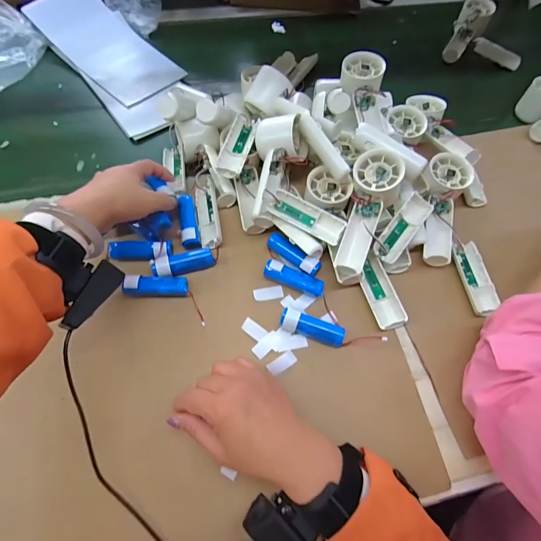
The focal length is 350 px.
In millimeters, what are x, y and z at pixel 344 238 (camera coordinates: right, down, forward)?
(90, -40, 423)

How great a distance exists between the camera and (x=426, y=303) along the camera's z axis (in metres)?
0.42

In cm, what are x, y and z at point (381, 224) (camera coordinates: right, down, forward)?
(13.7, -5.6, 42.6)

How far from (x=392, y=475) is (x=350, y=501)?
0.06 m

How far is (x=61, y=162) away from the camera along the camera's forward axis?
510 mm

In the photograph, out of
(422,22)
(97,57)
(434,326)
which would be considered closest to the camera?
(434,326)

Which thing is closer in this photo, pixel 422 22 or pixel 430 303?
pixel 430 303

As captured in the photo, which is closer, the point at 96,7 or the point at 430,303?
the point at 430,303

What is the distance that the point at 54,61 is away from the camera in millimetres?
621

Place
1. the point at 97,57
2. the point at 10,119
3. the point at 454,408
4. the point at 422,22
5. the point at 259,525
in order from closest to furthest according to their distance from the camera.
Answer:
the point at 259,525 → the point at 454,408 → the point at 10,119 → the point at 97,57 → the point at 422,22

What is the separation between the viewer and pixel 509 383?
29.8 cm

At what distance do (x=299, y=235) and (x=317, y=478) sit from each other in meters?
0.25

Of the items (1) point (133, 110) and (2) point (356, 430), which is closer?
(2) point (356, 430)

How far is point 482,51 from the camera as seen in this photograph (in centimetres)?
64.6

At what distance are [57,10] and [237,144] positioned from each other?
1.648 ft

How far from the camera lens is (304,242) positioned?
40.7 cm

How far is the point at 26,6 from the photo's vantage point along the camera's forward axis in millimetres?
622

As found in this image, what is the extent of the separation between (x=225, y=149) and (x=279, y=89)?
120mm

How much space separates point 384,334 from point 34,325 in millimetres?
344

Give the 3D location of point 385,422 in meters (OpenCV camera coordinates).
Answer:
(0.126, 0.167, 0.379)

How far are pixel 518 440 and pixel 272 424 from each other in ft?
0.65

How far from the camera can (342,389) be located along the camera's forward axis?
40.0 centimetres

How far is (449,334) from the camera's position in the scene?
0.40 meters
